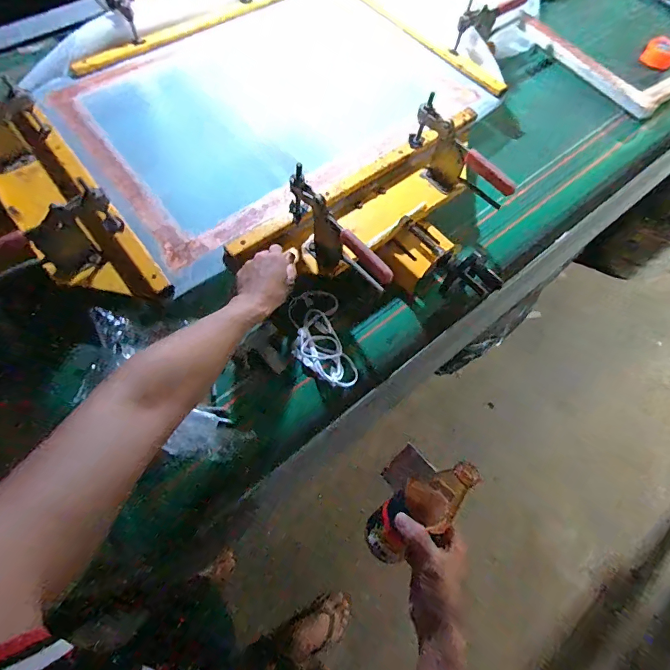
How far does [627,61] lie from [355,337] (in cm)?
112.8

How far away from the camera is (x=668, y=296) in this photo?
5.514ft

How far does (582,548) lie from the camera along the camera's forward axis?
1.492m

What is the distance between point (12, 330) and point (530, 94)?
1.201m

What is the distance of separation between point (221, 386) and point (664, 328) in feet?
5.961

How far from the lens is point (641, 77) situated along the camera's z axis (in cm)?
108.5

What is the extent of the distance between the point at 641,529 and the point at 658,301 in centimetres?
89.5

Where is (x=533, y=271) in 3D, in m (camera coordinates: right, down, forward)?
(0.382, -0.122, 0.785)

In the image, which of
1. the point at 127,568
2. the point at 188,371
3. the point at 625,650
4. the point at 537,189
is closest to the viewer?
the point at 188,371

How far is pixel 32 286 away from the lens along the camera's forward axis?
0.662 m

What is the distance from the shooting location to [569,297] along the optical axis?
1.932 m

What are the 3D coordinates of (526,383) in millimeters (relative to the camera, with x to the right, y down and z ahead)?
(950, 241, 2014)

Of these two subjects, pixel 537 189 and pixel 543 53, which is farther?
pixel 543 53

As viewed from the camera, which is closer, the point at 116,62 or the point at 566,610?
the point at 116,62

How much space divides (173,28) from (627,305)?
1.908m

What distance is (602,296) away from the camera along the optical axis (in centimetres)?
182.8

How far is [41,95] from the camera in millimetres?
774

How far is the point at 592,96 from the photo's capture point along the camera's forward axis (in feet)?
3.272

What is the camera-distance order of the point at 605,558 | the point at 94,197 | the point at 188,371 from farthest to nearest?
1. the point at 605,558
2. the point at 94,197
3. the point at 188,371

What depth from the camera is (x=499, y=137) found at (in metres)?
0.936

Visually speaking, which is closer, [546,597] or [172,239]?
[172,239]

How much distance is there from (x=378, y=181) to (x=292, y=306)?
306 millimetres

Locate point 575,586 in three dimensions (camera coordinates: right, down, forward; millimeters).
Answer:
(827, 864, 1397)
